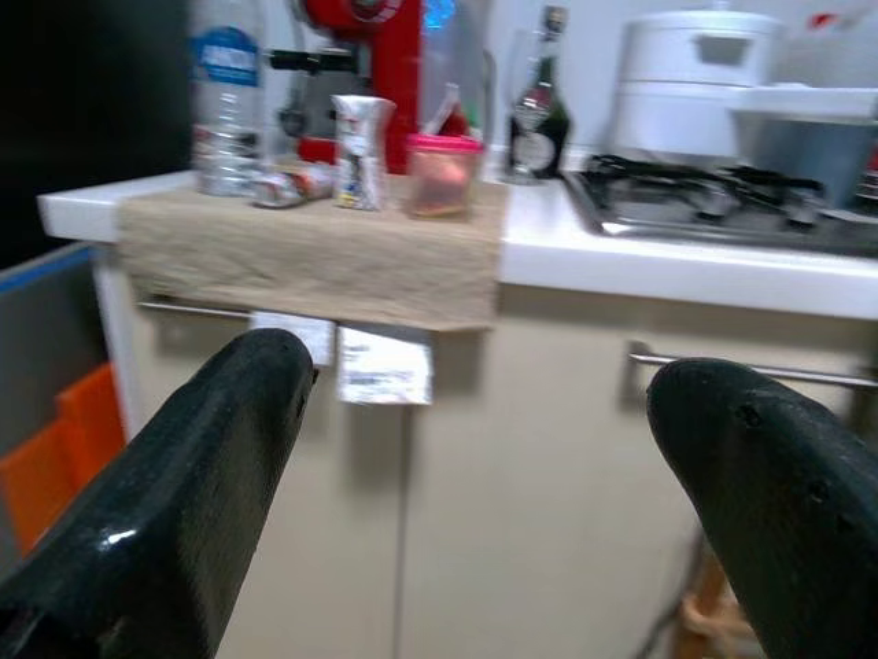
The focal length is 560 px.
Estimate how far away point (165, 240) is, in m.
0.465
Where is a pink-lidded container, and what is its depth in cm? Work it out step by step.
Pixel: (443, 164)
Edges: (445, 136), (445, 216)
Size in pixels = 216 - 136 = 80 px
True size ≈ 6.5 cm
Distance = focal length · true size / size in pixels = 560 · 6.5 / 80 = 45.5 cm
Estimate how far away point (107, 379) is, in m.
0.581
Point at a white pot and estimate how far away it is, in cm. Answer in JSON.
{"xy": [675, 47], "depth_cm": 64.4}
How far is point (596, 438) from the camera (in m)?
0.494
